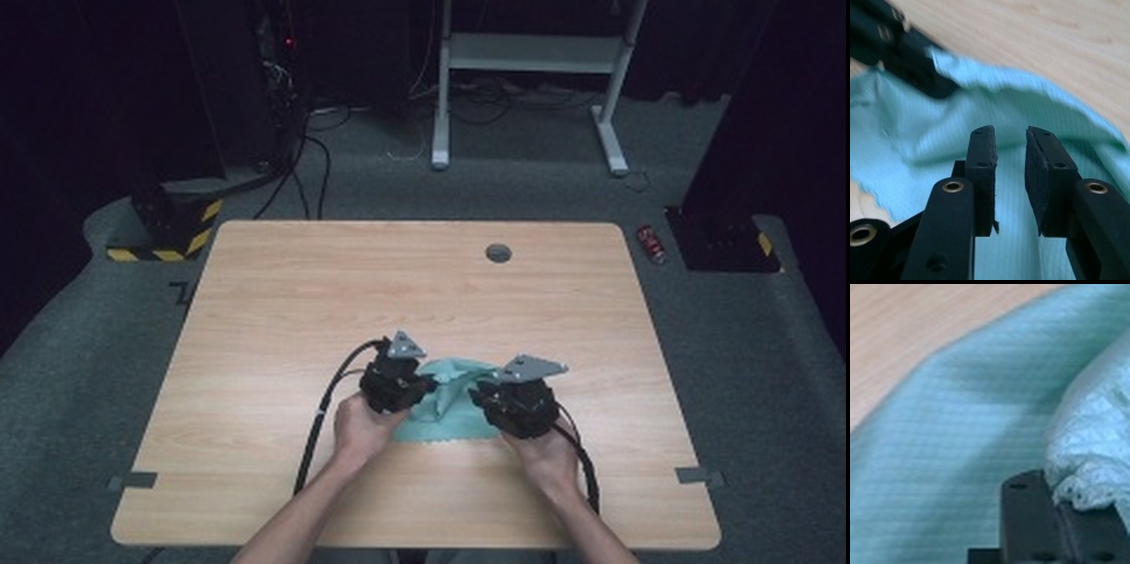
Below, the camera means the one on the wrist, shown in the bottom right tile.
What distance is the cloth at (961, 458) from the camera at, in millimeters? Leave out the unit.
138
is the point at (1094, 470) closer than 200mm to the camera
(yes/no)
yes
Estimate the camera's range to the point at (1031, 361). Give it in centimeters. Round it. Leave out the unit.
15
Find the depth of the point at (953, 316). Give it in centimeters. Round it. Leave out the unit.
18
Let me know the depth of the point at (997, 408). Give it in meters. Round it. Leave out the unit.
0.15
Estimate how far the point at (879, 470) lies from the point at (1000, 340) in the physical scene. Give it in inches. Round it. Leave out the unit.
2
